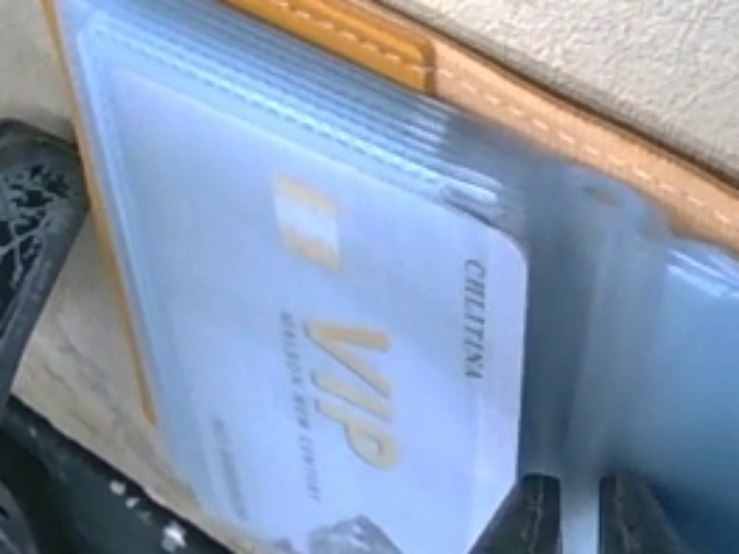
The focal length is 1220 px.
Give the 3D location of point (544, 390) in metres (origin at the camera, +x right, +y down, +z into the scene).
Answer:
(0.019, 0.012, 0.130)

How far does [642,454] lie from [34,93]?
0.11 m

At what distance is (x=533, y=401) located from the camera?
0.435 ft

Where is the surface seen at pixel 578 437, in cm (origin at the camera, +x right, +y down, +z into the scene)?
(2.3, 1.8, 13.2)

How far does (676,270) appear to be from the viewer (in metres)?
0.11

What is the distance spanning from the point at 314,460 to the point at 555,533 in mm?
50

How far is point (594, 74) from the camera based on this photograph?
0.12m

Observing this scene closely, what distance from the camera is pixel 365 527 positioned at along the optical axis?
172mm

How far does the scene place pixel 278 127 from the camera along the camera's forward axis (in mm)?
130

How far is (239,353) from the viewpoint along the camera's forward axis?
16.3 centimetres

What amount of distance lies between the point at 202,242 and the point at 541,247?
4.9 cm

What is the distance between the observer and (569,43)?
0.379 feet

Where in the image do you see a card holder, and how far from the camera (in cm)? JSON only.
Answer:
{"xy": [592, 311], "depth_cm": 12.0}

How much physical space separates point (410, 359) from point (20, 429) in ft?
0.57

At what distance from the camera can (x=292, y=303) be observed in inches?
5.83
